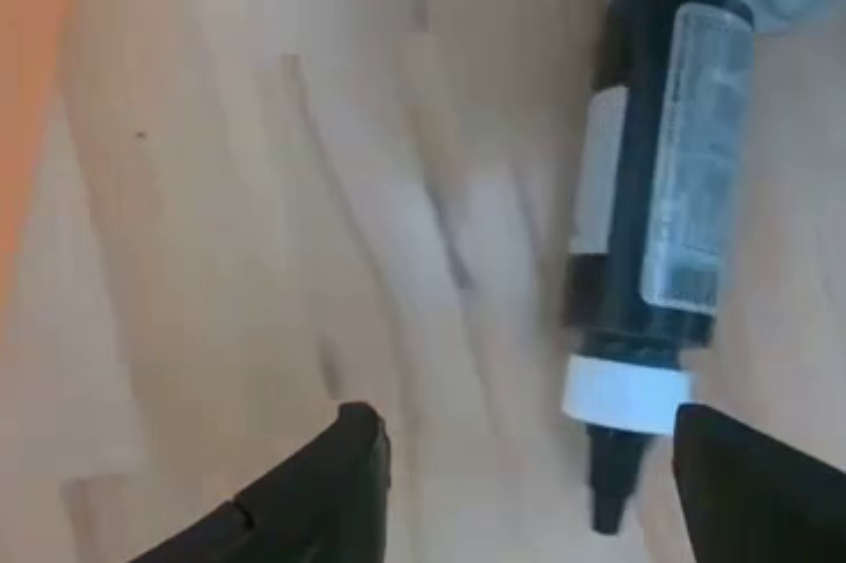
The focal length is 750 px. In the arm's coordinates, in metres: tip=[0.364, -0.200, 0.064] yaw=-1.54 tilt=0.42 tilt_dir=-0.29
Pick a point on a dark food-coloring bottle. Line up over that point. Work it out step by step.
Dark food-coloring bottle: pixel (649, 230)
Where the gripper would land: (464, 394)
Offset right in the image ≈ 0.034 m
Offset up in the image ≈ 0.036 m
Image right, in the arm's axes = (cos(yaw), sin(yaw)) = (cos(-1.54), sin(-1.54)) = (0.031, -1.000)
Image up, in the arm's axes = (-sin(yaw), cos(yaw)) = (1.000, 0.031)
Move = offset right · image right + offset up · image up = 0.034 · (0.031, -1.000) + 0.036 · (1.000, 0.031) = (0.037, -0.033) m
Target = tip + move = (0.364, -0.200) + (0.037, -0.033) = (0.401, -0.233) m
Distance to move = √(0.037² + (-0.033)²) = 0.050 m
Lined up already (within 0.02 m)? 0.050 ≥ 0.02, so no
